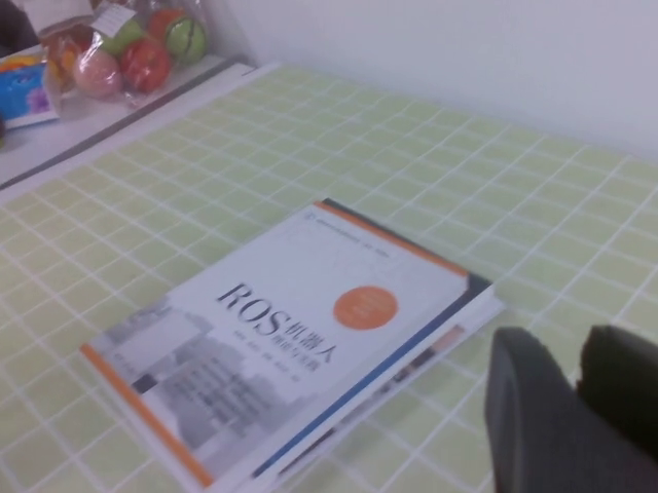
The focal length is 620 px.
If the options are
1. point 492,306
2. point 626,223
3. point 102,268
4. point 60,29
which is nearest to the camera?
point 492,306

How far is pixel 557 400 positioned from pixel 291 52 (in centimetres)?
99.5

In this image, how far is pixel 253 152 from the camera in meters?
0.806

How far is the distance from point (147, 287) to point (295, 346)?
0.681ft

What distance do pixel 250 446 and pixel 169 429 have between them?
6.0 cm

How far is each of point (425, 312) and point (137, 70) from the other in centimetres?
75.1

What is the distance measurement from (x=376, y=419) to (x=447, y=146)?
1.342 feet

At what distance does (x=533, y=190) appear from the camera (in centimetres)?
65.7

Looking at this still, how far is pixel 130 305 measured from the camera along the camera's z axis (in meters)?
0.591

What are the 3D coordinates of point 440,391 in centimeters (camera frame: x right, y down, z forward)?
(8.9, 10.4, 46.4)

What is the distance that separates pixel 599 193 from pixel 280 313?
36.2 centimetres

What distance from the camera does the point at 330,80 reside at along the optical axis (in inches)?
38.06

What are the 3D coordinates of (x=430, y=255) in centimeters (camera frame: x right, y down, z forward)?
(9.5, 0.2, 53.7)

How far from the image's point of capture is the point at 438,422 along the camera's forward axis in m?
0.444

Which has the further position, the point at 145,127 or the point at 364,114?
the point at 145,127

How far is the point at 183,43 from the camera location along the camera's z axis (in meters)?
1.106

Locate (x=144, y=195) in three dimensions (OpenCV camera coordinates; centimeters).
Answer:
(-21.3, -7.0, 75.3)

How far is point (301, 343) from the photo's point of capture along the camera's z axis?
472 mm

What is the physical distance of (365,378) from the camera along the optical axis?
0.454 metres

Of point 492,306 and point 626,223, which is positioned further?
point 626,223

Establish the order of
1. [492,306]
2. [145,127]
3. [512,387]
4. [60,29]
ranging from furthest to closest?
[60,29] → [145,127] → [492,306] → [512,387]

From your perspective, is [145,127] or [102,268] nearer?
[102,268]

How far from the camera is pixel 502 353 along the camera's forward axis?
0.345 feet
